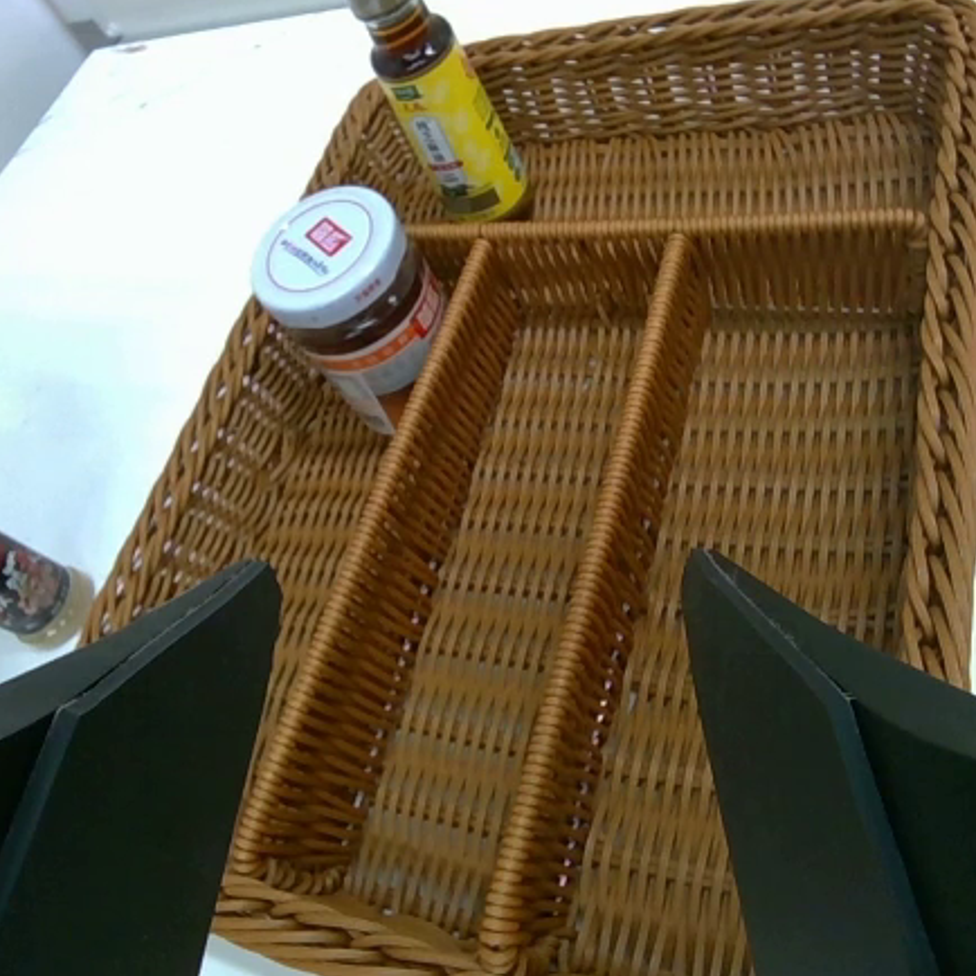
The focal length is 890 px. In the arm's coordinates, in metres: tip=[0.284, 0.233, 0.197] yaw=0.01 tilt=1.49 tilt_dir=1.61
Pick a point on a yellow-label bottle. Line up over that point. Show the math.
Yellow-label bottle: at (441, 104)
Where the gripper would land: (679, 807)
Offset right in the image ≈ -0.049 m
Offset up in the image ≈ 0.268 m
Image right, in the arm's axes = (cos(yaw), sin(yaw)) = (cos(0.01), sin(0.01)) = (1.000, 0.010)
Image up, in the arm's axes = (-sin(yaw), cos(yaw)) = (-0.010, 1.000)
Move = offset right × image right + offset up × image up = -0.049 × (1.000, 0.010) + 0.268 × (-0.010, 1.000) = (-0.052, 0.268) m
New position = tip + move = (0.284, 0.233) + (-0.052, 0.268) = (0.232, 0.501) m
Distance to move = √((-0.052)² + 0.268²) = 0.273 m
Already lined up (within 0.02 m)? 0.273 ≥ 0.02, so no
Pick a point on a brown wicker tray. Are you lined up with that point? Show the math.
Brown wicker tray: at (716, 351)
Where the gripper would land: (679, 807)
Offset right in the image ≈ 0.037 m
Offset up in the image ≈ 0.176 m
Image right, in the arm's axes = (cos(yaw), sin(yaw)) = (cos(0.01), sin(0.01)) = (1.000, 0.010)
Image up, in the arm's axes = (-sin(yaw), cos(yaw)) = (-0.010, 1.000)
Move = offset right × image right + offset up × image up = 0.037 × (1.000, 0.010) + 0.176 × (-0.010, 1.000) = (0.035, 0.176) m
New position = tip + move = (0.284, 0.233) + (0.035, 0.176) = (0.319, 0.409) m
Distance to move = √(0.035² + 0.176²) = 0.179 m
Lined up (within 0.02 m)? 0.179 ≥ 0.02, so no
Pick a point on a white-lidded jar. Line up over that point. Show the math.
White-lidded jar: at (340, 279)
Where the gripper would land: (679, 807)
Offset right in the image ≈ -0.083 m
Offset up in the image ≈ 0.168 m
Image right, in the arm's axes = (cos(yaw), sin(yaw)) = (cos(0.01), sin(0.01)) = (1.000, 0.010)
Image up, in the arm's axes = (-sin(yaw), cos(yaw)) = (-0.010, 1.000)
Move = offset right × image right + offset up × image up = -0.083 × (1.000, 0.010) + 0.168 × (-0.010, 1.000) = (-0.085, 0.167) m
New position = tip + move = (0.284, 0.233) + (-0.085, 0.167) = (0.199, 0.400) m
Distance to move = √((-0.085)² + 0.167²) = 0.187 m
Already lined up (within 0.02 m)? 0.187 ≥ 0.02, so no
